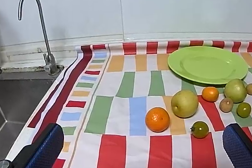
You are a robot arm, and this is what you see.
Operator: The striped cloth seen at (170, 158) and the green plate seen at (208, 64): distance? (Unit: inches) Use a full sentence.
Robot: distance from the striped cloth seen at (170, 158) to the green plate seen at (208, 64) is roughly 12.5 inches
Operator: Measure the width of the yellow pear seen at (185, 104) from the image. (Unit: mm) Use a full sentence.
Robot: The real width of the yellow pear seen at (185, 104) is roughly 49 millimeters.
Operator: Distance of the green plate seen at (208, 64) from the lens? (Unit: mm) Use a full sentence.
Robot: Seen from the camera, the green plate seen at (208, 64) lies at a depth of 509 millimeters.
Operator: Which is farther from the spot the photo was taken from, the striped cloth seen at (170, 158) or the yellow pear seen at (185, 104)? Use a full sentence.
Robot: Given the striped cloth seen at (170, 158) and the yellow pear seen at (185, 104), the farther one from the lens is the yellow pear.
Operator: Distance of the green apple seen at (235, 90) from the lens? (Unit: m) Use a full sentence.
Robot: In this image, the depth of the green apple seen at (235, 90) is roughly 0.347 meters.
